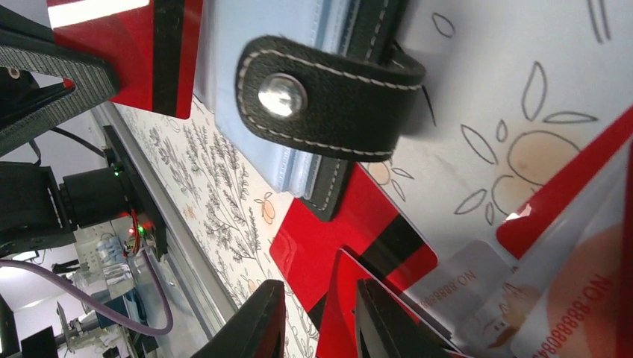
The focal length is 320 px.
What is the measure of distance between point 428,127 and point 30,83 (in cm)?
19.8

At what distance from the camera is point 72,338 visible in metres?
2.780

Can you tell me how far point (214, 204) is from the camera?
211mm

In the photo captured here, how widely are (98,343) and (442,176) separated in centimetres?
370.8

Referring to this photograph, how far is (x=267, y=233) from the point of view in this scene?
0.162 meters

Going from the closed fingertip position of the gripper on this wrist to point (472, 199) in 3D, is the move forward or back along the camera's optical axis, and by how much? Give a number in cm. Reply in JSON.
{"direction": "back", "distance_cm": 2.0}

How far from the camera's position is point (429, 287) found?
0.299 feet

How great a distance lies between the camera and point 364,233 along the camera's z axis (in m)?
0.106

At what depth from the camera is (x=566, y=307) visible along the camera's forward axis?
6.4 centimetres

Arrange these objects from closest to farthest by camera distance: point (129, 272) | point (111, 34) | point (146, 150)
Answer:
1. point (111, 34)
2. point (146, 150)
3. point (129, 272)

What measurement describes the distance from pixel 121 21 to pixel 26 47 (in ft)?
0.118

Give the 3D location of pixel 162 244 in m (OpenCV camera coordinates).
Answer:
(-0.167, 0.067, 0.341)

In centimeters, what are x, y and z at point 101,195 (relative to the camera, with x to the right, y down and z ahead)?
(-24.0, 1.5, 35.2)

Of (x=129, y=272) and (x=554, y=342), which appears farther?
(x=129, y=272)

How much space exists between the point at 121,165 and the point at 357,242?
0.364 meters

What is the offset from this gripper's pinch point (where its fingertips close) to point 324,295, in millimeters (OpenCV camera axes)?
(1, 14, 40)

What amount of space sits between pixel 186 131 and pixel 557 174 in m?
0.207

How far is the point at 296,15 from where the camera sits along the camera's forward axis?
8.8cm

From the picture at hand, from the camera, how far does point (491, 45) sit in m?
0.064

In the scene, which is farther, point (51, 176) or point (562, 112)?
point (51, 176)

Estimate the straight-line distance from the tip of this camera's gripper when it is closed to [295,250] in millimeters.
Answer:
50

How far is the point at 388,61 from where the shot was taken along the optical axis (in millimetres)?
80

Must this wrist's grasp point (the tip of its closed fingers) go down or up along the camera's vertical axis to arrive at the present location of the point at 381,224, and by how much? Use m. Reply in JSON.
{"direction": "up", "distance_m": 0.021}

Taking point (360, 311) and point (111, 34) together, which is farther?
point (111, 34)

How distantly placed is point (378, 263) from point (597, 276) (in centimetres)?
5.7

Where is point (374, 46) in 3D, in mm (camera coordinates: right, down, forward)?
(14, -33, 78)

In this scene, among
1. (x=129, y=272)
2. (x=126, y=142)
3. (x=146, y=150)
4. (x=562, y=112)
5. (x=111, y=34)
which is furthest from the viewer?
(x=129, y=272)
